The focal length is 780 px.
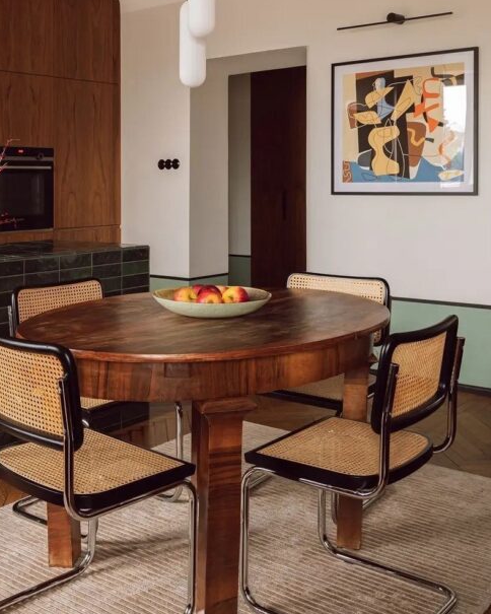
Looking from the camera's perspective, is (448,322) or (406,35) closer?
(448,322)

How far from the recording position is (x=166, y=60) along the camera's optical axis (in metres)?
5.68

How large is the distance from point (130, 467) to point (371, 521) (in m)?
1.21

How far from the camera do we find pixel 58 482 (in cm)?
204

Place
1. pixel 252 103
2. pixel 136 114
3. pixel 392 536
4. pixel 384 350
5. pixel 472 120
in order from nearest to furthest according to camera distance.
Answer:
pixel 384 350 → pixel 392 536 → pixel 472 120 → pixel 136 114 → pixel 252 103

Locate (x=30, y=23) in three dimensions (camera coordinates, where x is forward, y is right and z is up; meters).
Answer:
(5.19, -1.48, 1.96)

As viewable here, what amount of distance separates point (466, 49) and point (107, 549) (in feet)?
11.0

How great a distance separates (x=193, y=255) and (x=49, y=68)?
1698 millimetres

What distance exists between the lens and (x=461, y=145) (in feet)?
14.8

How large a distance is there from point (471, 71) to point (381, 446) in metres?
3.03

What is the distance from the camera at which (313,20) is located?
5.00 meters

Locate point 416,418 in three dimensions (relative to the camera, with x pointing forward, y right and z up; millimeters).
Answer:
(2240, 468, -304)

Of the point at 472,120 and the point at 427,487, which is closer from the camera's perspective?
the point at 427,487

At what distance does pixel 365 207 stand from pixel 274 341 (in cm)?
300

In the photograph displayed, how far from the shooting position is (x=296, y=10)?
5.06 metres

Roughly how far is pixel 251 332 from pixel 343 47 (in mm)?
3211

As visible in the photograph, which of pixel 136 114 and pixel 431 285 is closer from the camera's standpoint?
pixel 431 285

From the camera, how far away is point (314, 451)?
2.37m

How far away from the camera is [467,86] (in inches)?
176

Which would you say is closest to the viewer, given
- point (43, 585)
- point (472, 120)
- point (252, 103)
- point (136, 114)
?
point (43, 585)

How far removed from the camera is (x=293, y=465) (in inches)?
88.4

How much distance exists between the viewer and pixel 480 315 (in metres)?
4.62

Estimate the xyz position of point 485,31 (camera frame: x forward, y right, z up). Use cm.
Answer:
(438, 134, 154)
